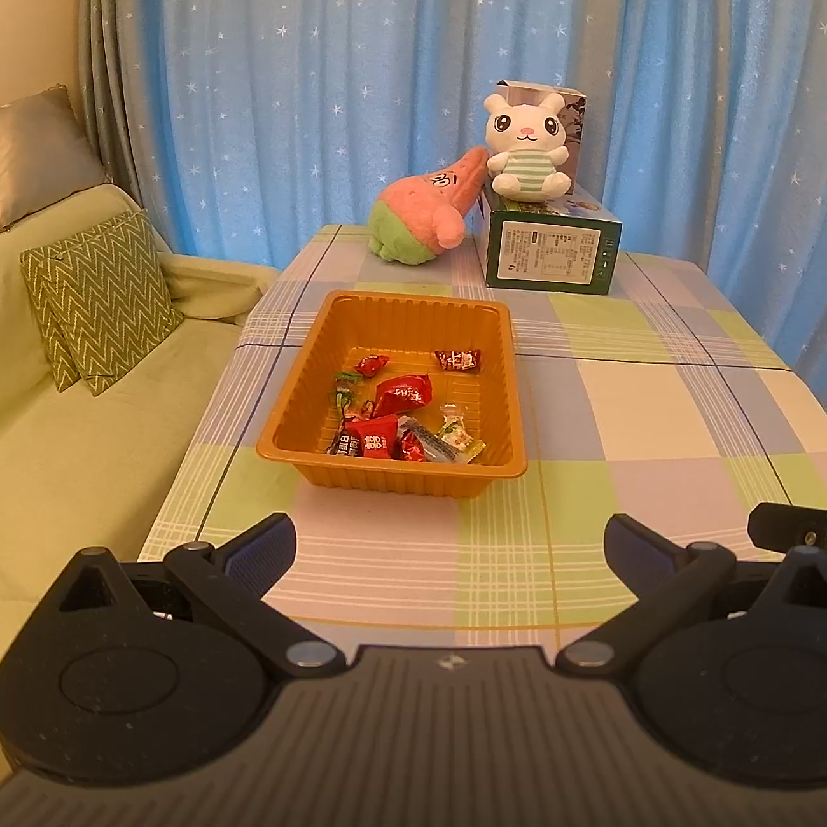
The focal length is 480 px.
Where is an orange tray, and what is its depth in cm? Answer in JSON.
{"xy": [355, 326], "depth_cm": 56.9}
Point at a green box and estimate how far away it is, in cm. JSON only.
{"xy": [563, 242], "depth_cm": 68.3}
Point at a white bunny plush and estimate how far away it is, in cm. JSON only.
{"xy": [525, 136], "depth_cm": 62.5}
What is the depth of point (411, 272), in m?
0.755
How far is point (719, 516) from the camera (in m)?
0.413
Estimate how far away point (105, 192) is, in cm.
103.4
